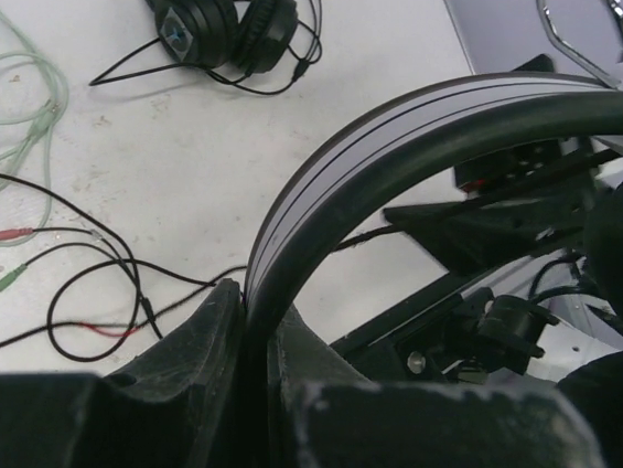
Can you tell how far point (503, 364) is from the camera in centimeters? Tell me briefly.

The photo places point (503, 364) at a depth of 60.4 centimeters.

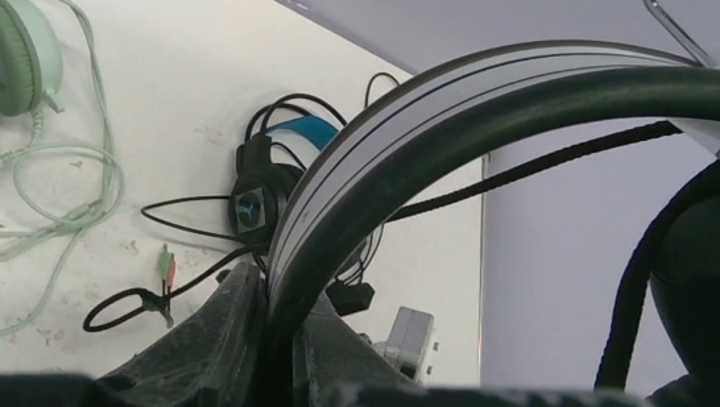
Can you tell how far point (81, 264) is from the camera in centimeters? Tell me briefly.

The photo places point (81, 264) at a depth of 51.2 centimeters.

